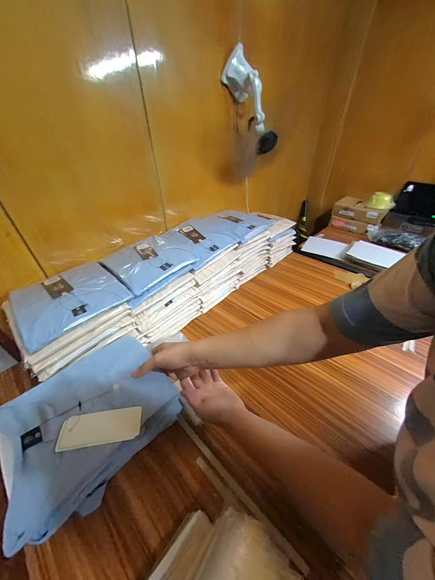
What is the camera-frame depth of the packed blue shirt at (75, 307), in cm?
49.9
